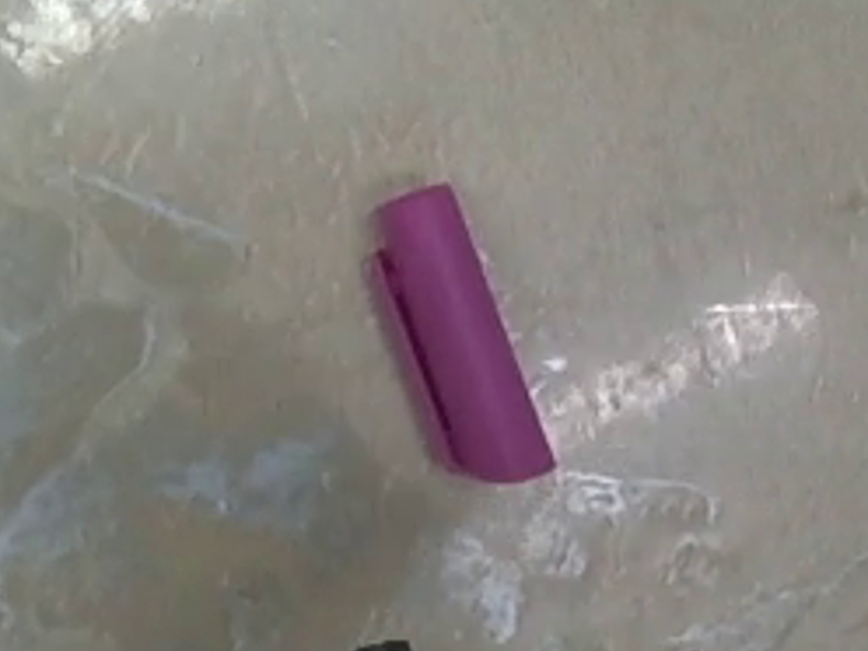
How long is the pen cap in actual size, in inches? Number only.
1.6
